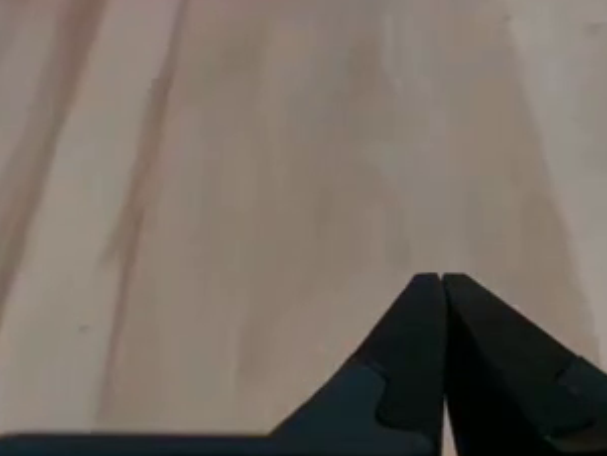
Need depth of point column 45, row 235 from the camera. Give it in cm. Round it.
29 cm
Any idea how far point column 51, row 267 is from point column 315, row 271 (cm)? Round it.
11 cm
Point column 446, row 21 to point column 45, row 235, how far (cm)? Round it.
24 cm
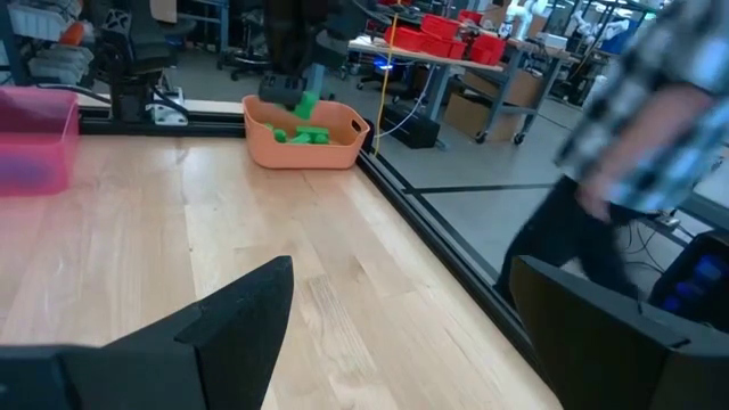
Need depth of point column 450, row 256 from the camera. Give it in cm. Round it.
48 cm
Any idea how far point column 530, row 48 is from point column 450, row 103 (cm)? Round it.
86 cm
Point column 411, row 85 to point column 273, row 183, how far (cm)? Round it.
352 cm
